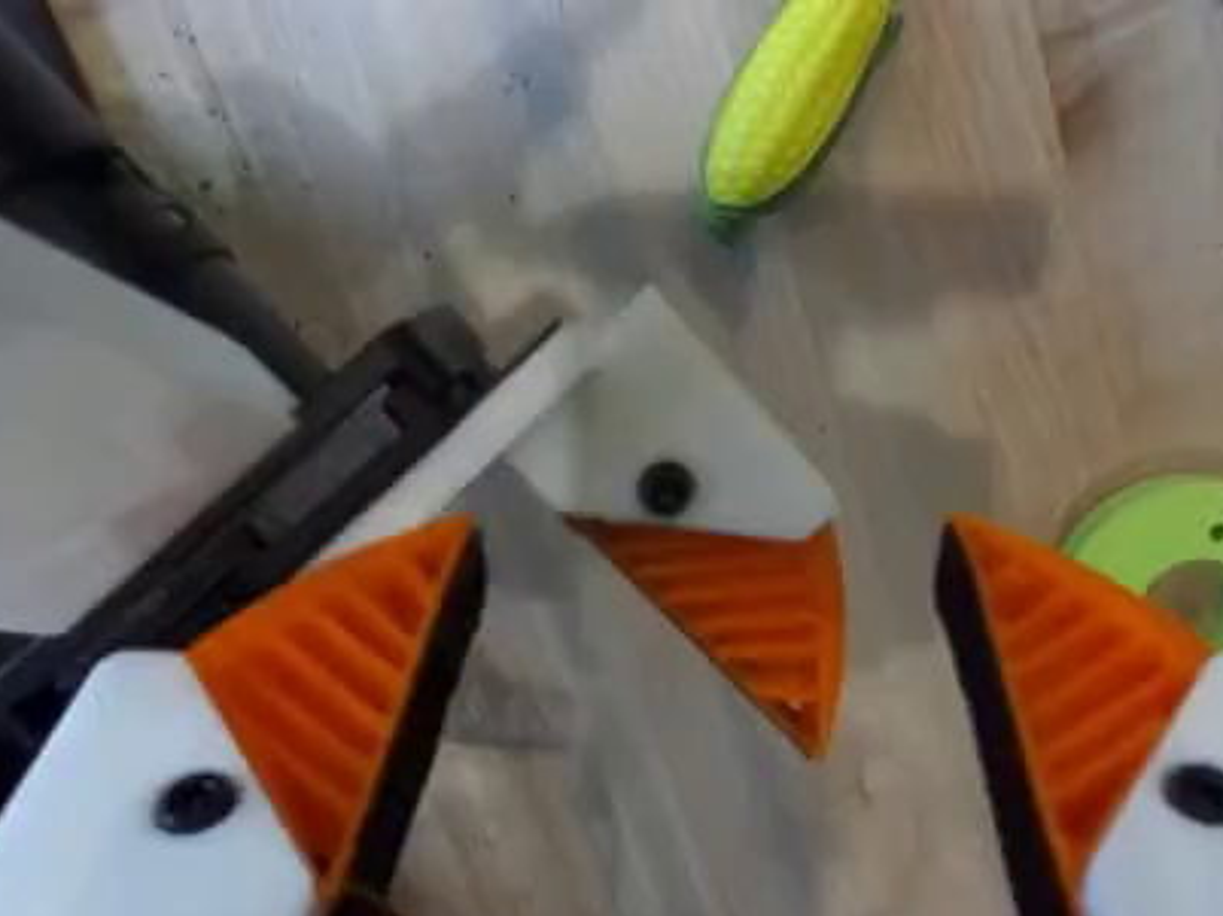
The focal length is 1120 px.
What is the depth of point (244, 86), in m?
0.356
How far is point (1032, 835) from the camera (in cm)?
11.7
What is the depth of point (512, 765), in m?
0.412
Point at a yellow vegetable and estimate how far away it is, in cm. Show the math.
Pixel: (789, 98)
Opposite edges: (733, 74), (835, 130)
Size in pixels = √((835 − 733)² + (130 − 74)²) = 116 px
True size ≈ 3.4 cm
Depth = focal length × true size / size in pixels = 1120 × 3.4 / 116 = 32.8 cm
